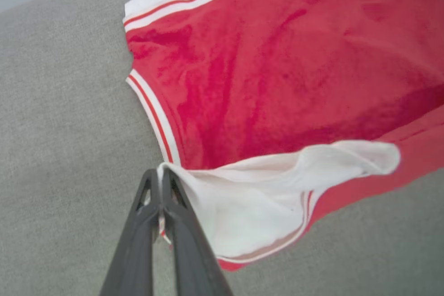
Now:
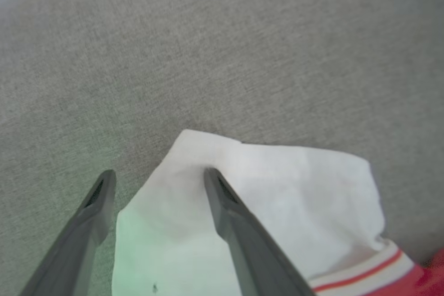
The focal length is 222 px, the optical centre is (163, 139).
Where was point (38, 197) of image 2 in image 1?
[107, 45]
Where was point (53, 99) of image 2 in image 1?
[118, 3]
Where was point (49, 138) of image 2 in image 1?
[115, 19]
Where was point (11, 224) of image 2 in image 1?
[90, 60]
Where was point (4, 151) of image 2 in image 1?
[89, 27]
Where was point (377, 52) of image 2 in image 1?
out of view
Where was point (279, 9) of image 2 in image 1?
out of view
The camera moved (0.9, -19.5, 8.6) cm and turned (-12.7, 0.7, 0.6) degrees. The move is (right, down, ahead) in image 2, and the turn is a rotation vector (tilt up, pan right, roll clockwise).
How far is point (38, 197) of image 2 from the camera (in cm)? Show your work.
Same point in image 1: (107, 45)
Lens distortion: small
With the camera's turn undone = (107, 45) rotated by (12.7, -0.7, -0.6) degrees = (95, -20)
Parallax in y = -20 - 197 = -217 px
Pixels from centre = -20 - 139 = -159 px
Depth = (focal length * move down - pixels from centre * move ahead) / parallax = (222 * (-19.5) - (-159) * 8.6) / (-217) = (-4329 - (-1367.4)) / (-217) = -2961.6 / (-217) = 13.6 cm
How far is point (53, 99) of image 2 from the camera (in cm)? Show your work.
Same point in image 1: (118, 3)
Lens distortion: small
With the camera's turn undone = (118, 3) rotated by (12.7, -0.7, -0.6) degrees = (104, -77)
Parallax in y = -77 - 99 = -176 px
Pixels from centre = -77 - 139 = -216 px
Depth = (focal length * move down - pixels from centre * move ahead) / parallax = (222 * (-19.5) - (-216) * 8.6) / (-176) = (-4329 - (-1857.6)) / (-176) = -2471.4 / (-176) = 14.0 cm
